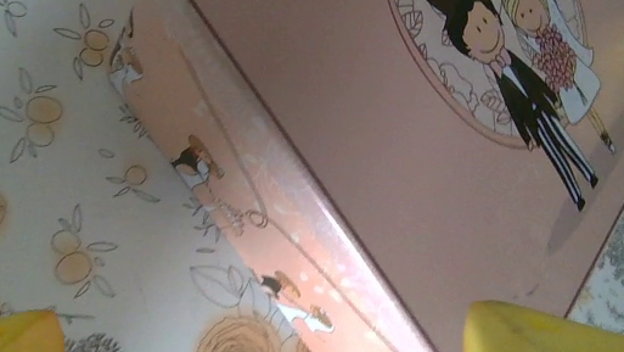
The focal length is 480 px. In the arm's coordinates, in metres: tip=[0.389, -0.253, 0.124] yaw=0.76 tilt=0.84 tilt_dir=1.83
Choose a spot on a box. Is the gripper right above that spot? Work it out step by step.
Box: pixel (377, 59)
Going straight down, the gripper lands at: (135, 309)
Offset right in the picture ≈ 0.050 m
Offset up in the picture ≈ 0.077 m
Picture right, in the arm's axes = (cos(yaw), sin(yaw)) = (cos(0.76), sin(0.76)) = (0.725, 0.689)
Picture up, in the arm's axes = (-sin(yaw), cos(yaw)) = (-0.689, 0.725)
Move = offset right × picture right + offset up × picture up = 0.050 × (0.725, 0.689) + 0.077 × (-0.689, 0.725) = (-0.017, 0.090) m
Goal = tip + move = (0.389, -0.253) + (-0.017, 0.090) = (0.372, -0.163) m
Length of the move = √((-0.017)² + 0.090²) = 0.092 m
Lined up (within 0.02 m)? 0.092 ≥ 0.02, so no
